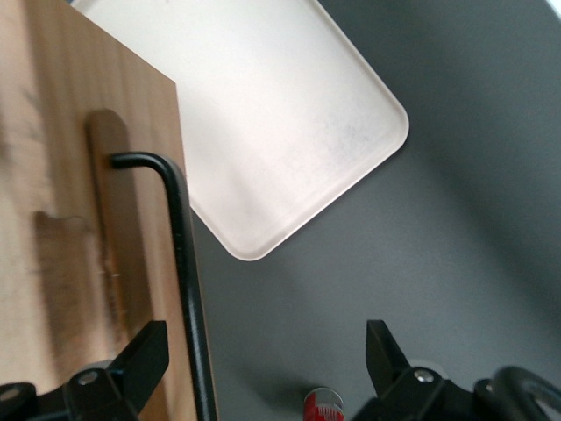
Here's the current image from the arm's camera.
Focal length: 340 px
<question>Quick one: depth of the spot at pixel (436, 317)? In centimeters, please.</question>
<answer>Its depth is about 42.2 cm.</answer>
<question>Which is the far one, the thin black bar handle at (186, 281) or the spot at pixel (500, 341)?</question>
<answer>I'd go with the spot at pixel (500, 341).</answer>
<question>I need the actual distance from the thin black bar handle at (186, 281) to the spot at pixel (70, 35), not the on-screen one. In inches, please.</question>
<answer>roughly 5.0 in</answer>
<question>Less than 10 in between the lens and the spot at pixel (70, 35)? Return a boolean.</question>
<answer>True</answer>
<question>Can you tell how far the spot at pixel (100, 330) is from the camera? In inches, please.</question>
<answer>Maybe 5.7 in.</answer>
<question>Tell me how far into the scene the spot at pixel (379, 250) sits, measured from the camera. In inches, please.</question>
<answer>About 16.5 in.</answer>
